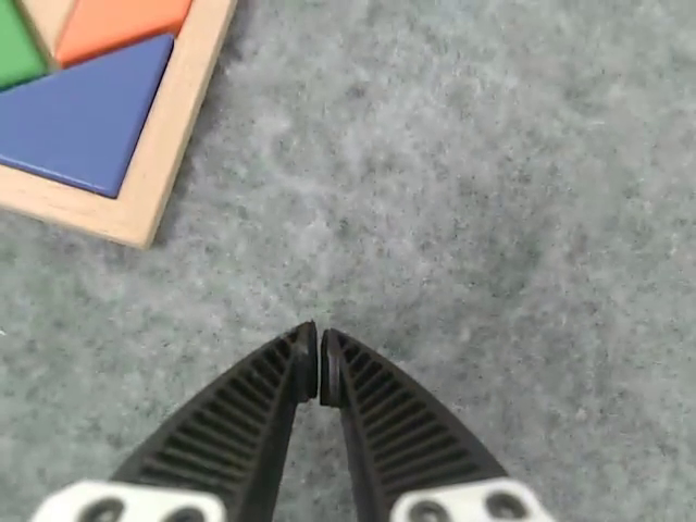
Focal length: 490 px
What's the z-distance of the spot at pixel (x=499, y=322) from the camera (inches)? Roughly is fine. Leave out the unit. 6
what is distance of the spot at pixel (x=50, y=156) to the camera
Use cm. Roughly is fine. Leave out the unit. 12
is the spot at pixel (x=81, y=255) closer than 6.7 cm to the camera Nope.
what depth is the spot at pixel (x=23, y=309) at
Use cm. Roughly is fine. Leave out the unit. 12
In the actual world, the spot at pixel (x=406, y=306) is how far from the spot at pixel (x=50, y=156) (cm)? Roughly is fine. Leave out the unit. 10
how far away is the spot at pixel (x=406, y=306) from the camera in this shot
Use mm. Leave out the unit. 147
